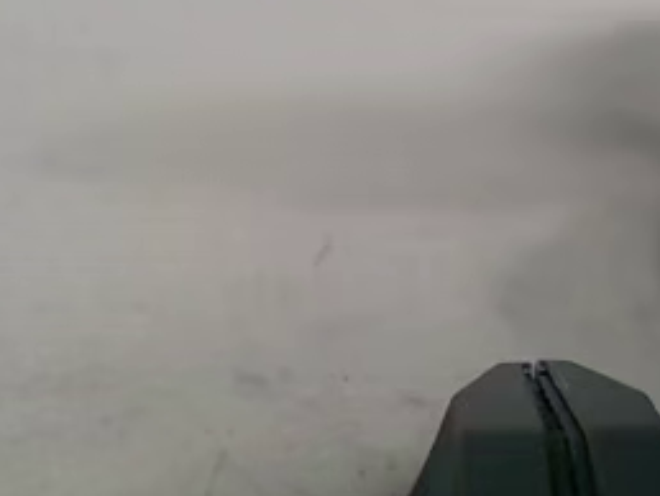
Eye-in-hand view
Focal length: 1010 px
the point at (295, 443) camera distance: 139 mm.
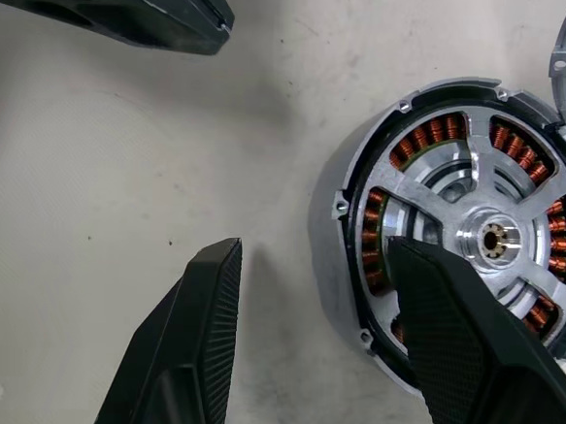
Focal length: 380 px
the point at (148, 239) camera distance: 112 mm.
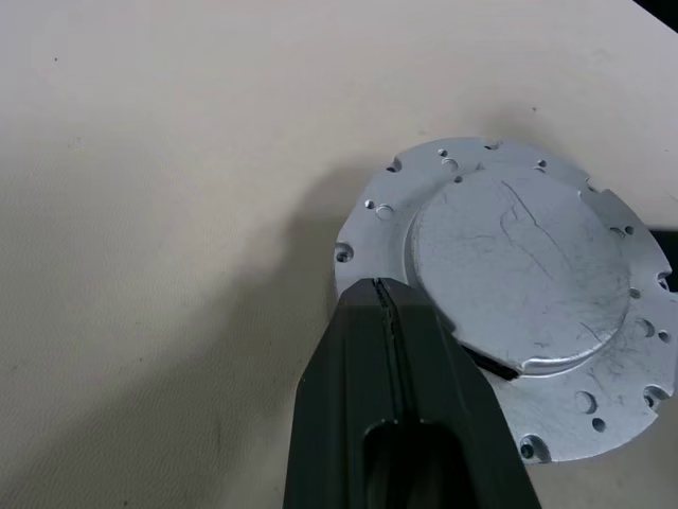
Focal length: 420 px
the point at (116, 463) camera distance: 88 mm.
